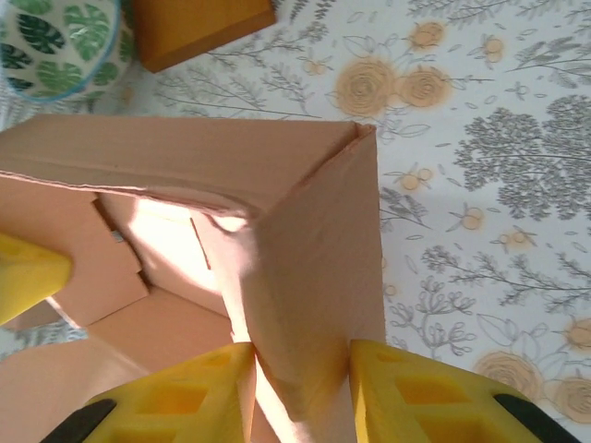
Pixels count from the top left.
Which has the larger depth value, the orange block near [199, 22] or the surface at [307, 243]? The orange block near [199, 22].
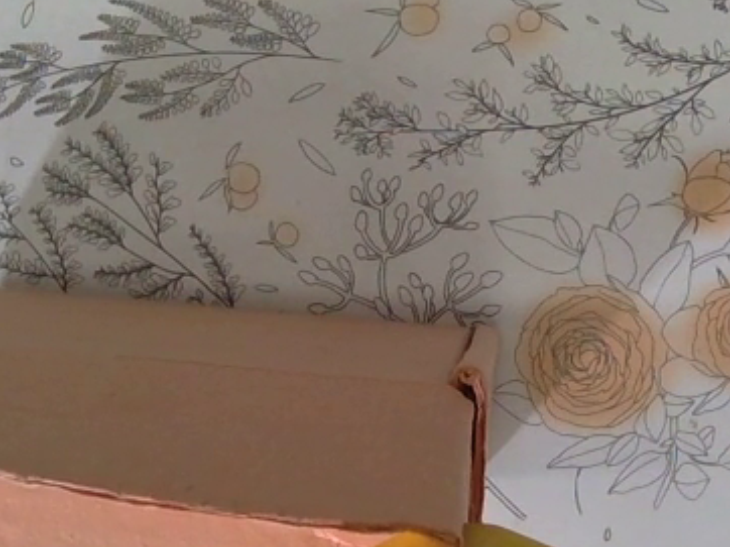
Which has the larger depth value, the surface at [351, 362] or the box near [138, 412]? The surface at [351, 362].
